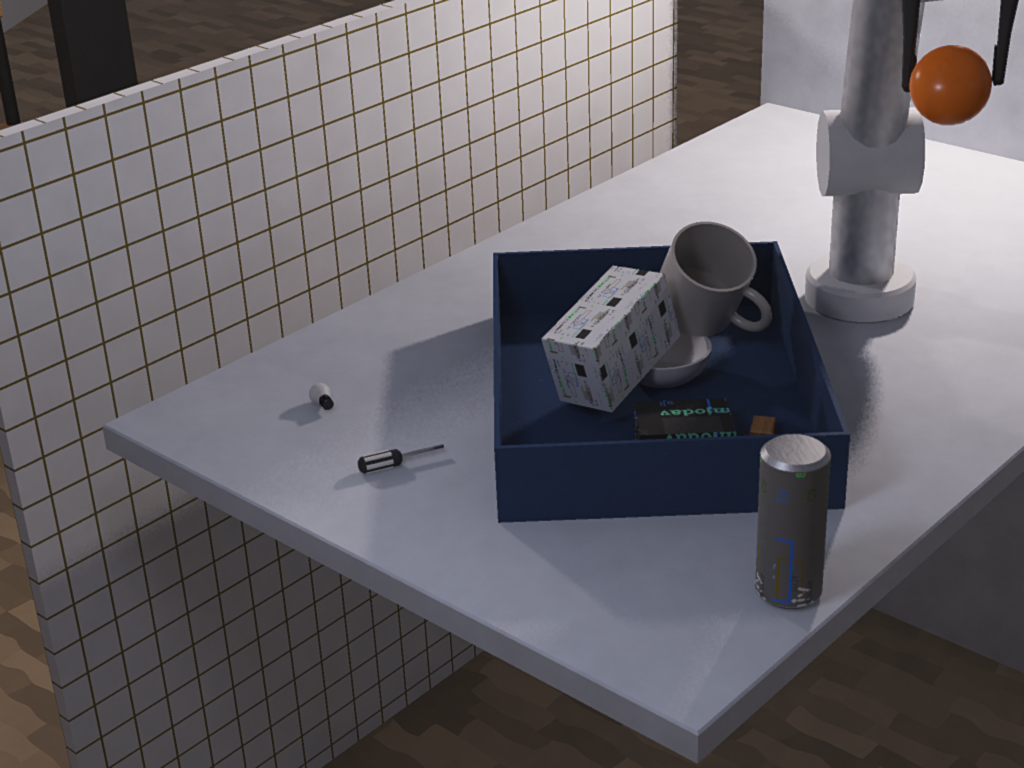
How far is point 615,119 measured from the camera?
2.37 metres

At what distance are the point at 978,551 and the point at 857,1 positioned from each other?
108.6 centimetres

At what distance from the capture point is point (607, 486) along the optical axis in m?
1.41

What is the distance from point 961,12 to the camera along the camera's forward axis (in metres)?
2.08

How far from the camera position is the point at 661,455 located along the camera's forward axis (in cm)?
139.5

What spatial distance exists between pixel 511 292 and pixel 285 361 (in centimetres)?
25.1

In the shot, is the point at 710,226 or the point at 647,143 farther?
the point at 647,143

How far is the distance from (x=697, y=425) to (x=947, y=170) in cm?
77.9

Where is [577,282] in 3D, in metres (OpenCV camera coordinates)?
(0.070, -0.108, 1.753)

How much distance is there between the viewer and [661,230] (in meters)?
1.96

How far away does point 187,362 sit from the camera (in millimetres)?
1894

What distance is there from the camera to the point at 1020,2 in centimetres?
202.2

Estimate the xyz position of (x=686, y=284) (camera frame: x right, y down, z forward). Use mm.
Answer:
(167, -95, 1576)

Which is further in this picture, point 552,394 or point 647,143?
point 647,143

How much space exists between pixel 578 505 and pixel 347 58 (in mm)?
757

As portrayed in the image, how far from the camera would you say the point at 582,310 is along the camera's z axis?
1.55m

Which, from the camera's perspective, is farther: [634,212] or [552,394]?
[634,212]
